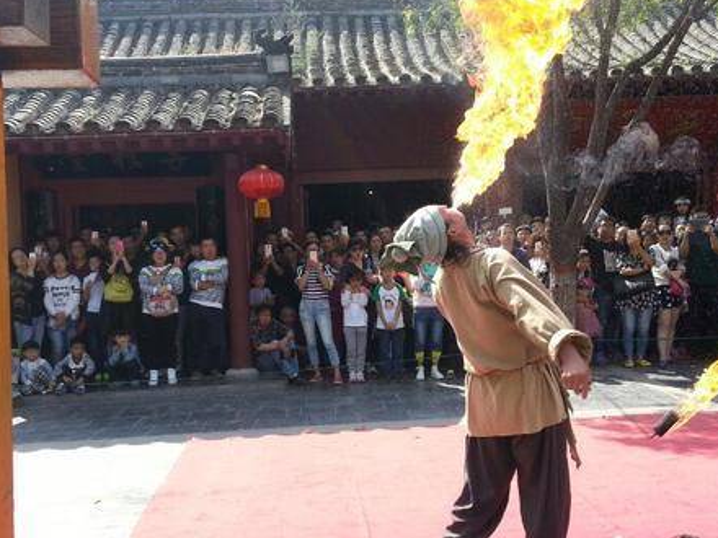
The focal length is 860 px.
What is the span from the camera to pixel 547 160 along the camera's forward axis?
846 cm

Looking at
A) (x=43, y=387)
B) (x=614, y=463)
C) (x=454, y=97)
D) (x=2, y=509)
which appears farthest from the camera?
(x=454, y=97)

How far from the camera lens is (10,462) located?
66.2 inches

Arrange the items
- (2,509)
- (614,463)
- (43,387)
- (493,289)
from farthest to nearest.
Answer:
(43,387) → (614,463) → (493,289) → (2,509)

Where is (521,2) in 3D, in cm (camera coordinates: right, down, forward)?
(100, -164, 531)

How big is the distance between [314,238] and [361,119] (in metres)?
2.15

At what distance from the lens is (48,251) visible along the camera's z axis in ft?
33.6

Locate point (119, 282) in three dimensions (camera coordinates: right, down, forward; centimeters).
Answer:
(-278, 16, 997)

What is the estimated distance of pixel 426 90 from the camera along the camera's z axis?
11362 mm

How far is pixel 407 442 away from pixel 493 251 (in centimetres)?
337

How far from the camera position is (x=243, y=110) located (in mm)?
9768

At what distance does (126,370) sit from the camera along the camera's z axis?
10064mm

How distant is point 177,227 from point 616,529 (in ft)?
24.9

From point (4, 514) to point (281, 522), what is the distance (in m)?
3.22

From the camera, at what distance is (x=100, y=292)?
10.1 m

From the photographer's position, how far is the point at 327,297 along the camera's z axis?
999 centimetres

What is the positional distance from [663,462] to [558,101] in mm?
3853

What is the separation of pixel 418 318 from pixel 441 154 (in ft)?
9.55

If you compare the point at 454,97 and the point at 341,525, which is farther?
the point at 454,97

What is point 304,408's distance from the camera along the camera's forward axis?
331 inches

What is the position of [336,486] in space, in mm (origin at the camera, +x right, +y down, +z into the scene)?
(-139, 1371, 5412)

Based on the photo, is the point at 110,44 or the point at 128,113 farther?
the point at 110,44

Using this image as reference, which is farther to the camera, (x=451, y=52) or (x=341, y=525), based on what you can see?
(x=451, y=52)
